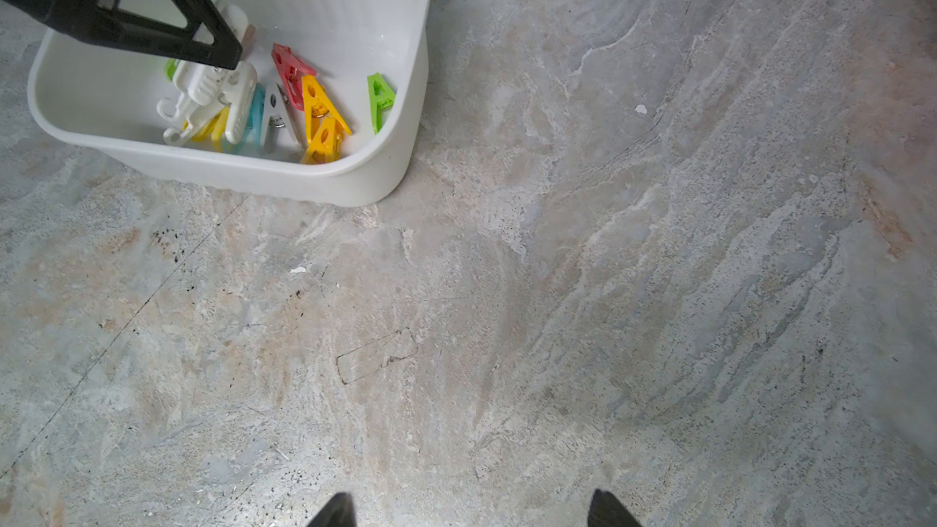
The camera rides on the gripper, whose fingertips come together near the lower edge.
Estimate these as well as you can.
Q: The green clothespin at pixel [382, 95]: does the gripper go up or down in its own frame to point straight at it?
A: Go up.
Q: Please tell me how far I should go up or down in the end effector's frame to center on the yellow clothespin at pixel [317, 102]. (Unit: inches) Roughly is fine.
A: Go 4in up.
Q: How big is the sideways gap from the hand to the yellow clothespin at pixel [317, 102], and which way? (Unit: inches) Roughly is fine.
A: Maybe 4in to the left.
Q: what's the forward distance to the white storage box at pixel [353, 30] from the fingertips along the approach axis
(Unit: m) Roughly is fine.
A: Roughly 0.29m.
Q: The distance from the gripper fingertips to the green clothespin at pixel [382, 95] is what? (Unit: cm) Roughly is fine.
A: 28cm.
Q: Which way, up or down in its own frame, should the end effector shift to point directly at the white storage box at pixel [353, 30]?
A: The gripper should go up.
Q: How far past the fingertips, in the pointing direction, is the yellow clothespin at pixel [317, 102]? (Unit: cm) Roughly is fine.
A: Close to 25cm.
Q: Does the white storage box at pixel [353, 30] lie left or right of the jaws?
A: Left.
